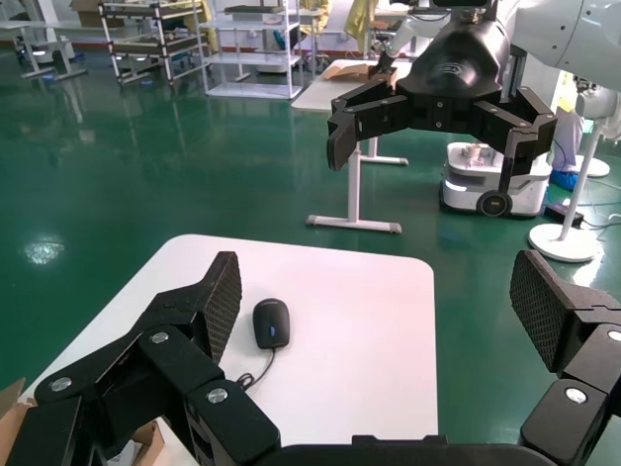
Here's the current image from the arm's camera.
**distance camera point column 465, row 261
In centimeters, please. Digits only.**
202.7

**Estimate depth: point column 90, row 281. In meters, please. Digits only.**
2.116

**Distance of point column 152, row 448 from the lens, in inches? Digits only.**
20.6

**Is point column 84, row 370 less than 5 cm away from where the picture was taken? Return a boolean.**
false

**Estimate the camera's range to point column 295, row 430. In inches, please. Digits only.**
22.4

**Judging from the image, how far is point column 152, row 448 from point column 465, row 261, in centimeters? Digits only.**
177.6

